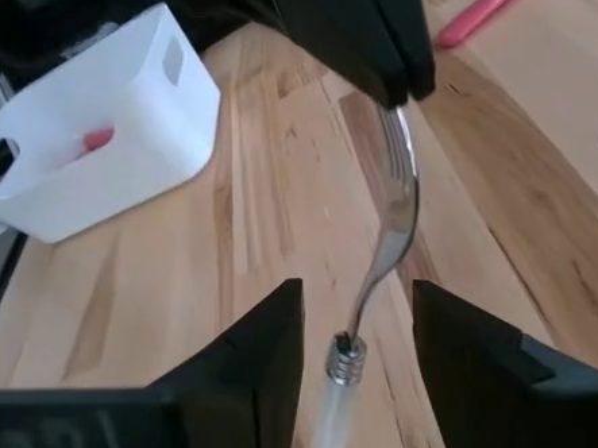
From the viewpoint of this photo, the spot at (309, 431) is 7 in away.
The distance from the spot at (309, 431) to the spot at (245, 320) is 5 in.
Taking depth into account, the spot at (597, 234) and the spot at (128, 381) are 9 in apart.
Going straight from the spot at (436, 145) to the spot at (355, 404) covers 5 in.
